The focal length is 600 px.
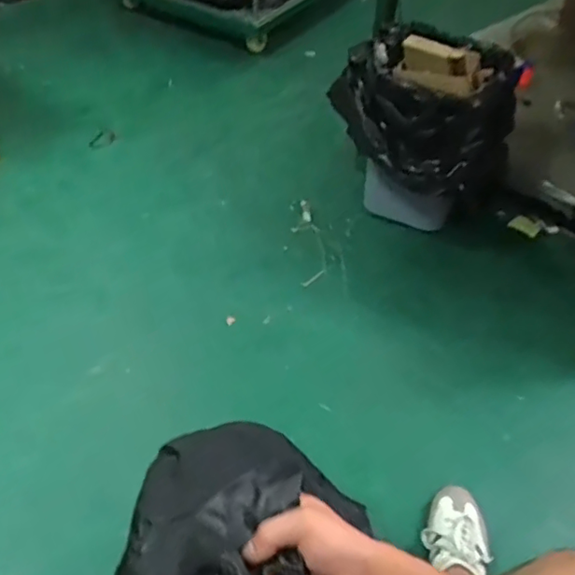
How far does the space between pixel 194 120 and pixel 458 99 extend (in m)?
0.896

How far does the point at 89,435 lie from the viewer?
1.099 metres

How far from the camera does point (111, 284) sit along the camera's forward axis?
4.356 ft

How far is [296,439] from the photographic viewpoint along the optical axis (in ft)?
3.860

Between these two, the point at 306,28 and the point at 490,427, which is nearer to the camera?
the point at 490,427

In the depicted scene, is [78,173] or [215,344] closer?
[215,344]

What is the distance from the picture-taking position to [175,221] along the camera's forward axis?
4.902 feet

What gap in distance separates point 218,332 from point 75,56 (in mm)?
1200

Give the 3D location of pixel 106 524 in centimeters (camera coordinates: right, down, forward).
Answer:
(-30.0, 39.3, 100.1)

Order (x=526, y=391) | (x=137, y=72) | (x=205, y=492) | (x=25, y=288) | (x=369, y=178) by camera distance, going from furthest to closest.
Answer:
(x=137, y=72) → (x=369, y=178) → (x=25, y=288) → (x=526, y=391) → (x=205, y=492)

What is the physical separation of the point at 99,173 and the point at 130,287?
44.9 cm

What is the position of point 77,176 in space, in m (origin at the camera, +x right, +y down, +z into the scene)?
(-0.552, -0.290, 1.583)

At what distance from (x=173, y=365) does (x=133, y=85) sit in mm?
1111

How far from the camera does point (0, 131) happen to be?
170.2cm

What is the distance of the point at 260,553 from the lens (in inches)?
18.53

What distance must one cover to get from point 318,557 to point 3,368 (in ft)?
3.030

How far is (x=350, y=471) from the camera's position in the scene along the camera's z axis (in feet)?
3.696

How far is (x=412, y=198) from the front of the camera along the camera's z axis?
1.446 metres

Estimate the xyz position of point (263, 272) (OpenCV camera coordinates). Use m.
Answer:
(-0.056, -0.036, 1.413)

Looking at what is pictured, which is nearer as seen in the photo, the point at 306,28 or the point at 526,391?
the point at 526,391

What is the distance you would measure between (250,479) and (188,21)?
6.562ft

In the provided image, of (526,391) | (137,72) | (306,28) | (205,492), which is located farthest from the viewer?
(306,28)

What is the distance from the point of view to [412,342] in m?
1.337
